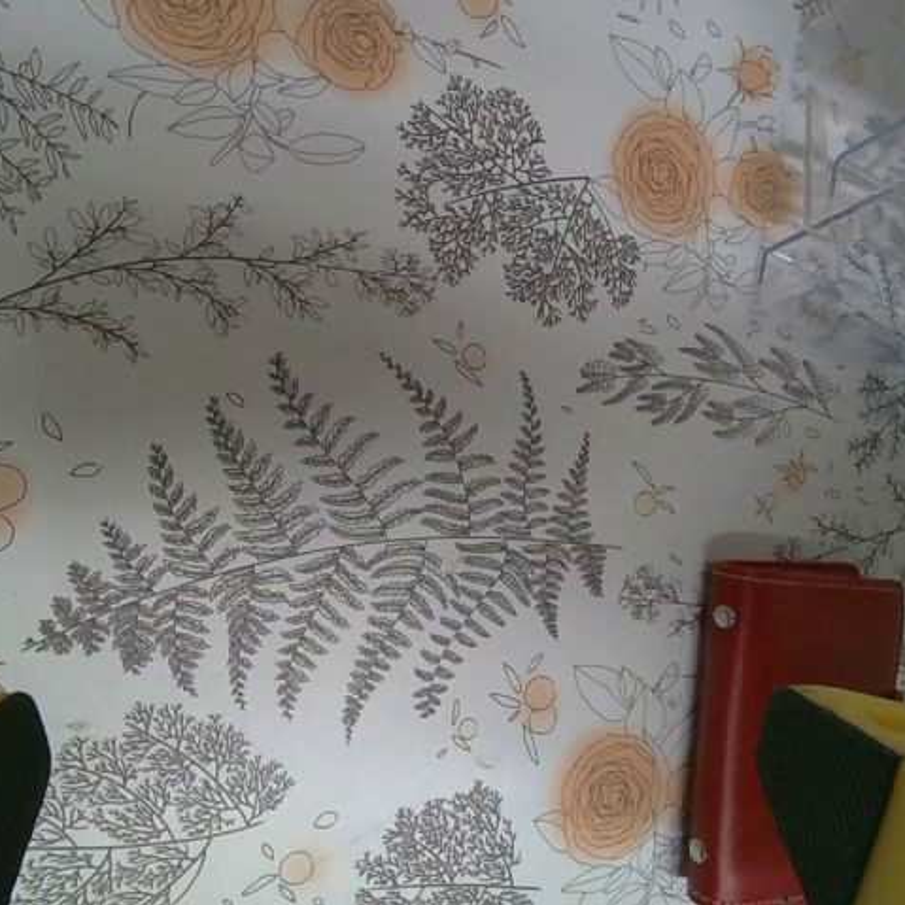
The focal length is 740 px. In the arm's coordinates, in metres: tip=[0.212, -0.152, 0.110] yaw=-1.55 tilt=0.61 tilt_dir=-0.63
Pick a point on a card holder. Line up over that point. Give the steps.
Card holder: at (786, 628)
Where the gripper would land: (246, 601)
Gap right in the image ≈ 0.162 m
Gap up in the image ≈ -0.018 m
Image right, in the arm's axes = (cos(yaw), sin(yaw)) = (cos(-1.55), sin(-1.55)) = (0.021, -1.000)
Image up, in the arm's axes = (-sin(yaw), cos(yaw)) = (1.000, 0.021)
Move = gap right · image right + gap up · image up = 0.162 · (0.021, -1.000) + (-0.018) · (1.000, 0.021) = (-0.015, -0.162) m
New position = tip + move = (0.212, -0.152) + (-0.015, -0.162) = (0.197, -0.314) m
Distance to move = √((-0.015)² + (-0.162)²) = 0.163 m
Already lined up (within 0.02 m)? 0.163 ≥ 0.02, so no
